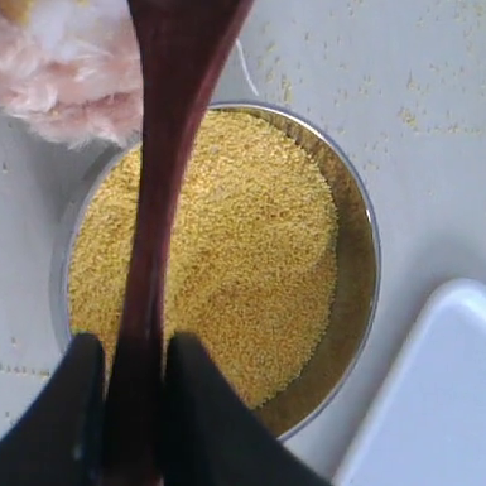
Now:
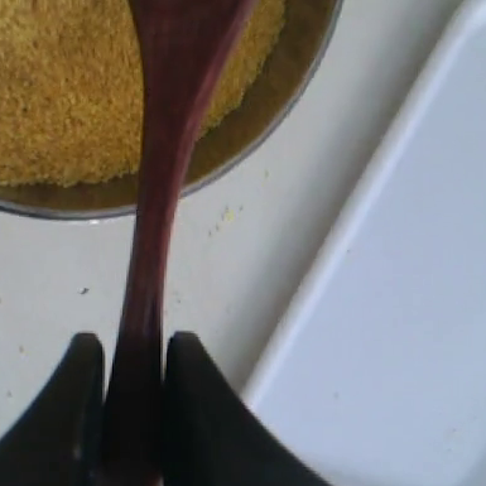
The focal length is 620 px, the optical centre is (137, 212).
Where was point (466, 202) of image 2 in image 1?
[439, 440]
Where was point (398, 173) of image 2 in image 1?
[390, 415]
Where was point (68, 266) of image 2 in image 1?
hidden
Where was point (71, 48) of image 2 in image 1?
[192, 331]
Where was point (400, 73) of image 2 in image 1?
[390, 340]
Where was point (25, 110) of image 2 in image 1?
hidden
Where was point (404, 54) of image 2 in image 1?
[392, 327]
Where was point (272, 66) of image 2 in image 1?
[321, 350]
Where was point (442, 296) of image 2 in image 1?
out of view
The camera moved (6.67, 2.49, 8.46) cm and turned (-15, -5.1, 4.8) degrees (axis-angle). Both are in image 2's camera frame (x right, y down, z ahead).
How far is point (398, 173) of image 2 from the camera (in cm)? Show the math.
Same point in image 1: (390, 415)
Lens distortion: small
Without the rotation = (390, 415) rotated by (15, 5.1, -4.8) degrees = (453, 227)
Parallax in x = 453 - 398 = 55 px
Pixels from centre = 453 - 137 = 316 px
Depth = (focal length · move right - pixels from centre · move ahead) / parallax = (620 · 6.67 - 316 · 8.46) / 55 = (4135.4 - 2673.36) / 55 = 1462.04 / 55 = 26.6 cm
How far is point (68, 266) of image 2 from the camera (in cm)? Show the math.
Same point in image 1: hidden, so can't triangulate
Estimated depth ≈ 23.9 cm
